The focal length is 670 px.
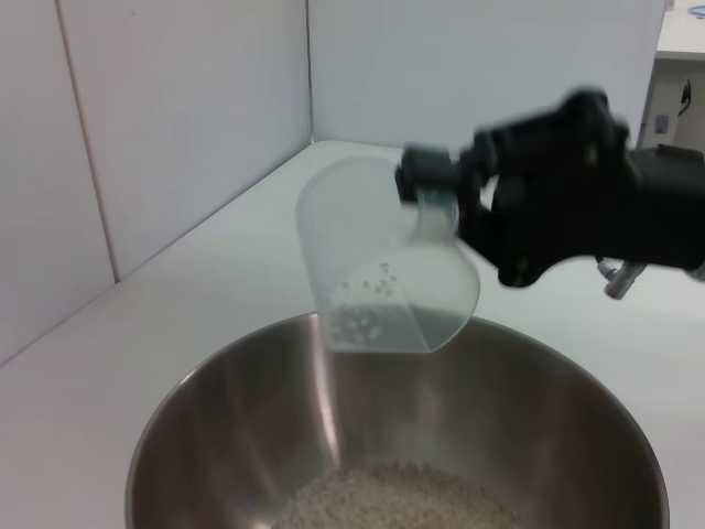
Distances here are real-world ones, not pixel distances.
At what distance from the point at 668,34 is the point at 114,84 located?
1.423 m

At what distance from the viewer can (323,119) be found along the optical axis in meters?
0.874

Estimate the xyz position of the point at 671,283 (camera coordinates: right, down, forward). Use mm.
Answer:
(272, 14, 565)

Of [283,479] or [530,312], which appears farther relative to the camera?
[530,312]

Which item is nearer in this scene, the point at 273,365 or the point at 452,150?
the point at 273,365

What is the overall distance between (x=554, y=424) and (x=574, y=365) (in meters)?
0.033

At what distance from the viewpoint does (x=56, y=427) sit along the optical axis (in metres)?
0.435

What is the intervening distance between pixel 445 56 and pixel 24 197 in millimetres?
492

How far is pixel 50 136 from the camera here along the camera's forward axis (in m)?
0.483

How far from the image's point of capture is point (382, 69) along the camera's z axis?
2.657 ft

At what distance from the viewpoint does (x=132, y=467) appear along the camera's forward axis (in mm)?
283

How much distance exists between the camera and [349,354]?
39.6 centimetres

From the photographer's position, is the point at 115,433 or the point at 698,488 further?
the point at 115,433

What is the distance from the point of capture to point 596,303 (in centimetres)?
54.2

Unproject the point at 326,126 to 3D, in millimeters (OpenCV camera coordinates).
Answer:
(-24, -184, 876)

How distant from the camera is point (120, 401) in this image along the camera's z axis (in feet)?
1.489

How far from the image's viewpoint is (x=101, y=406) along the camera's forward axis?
451 mm

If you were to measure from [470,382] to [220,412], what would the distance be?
0.141m

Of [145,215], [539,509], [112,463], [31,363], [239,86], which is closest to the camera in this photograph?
[539,509]

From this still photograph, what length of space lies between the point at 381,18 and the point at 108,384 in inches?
20.64

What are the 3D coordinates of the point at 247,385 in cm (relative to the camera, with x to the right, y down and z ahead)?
(-5.3, 6.4, 36.4)

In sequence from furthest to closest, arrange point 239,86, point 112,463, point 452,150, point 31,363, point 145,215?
1. point 452,150
2. point 239,86
3. point 145,215
4. point 31,363
5. point 112,463

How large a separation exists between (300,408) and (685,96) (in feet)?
4.779
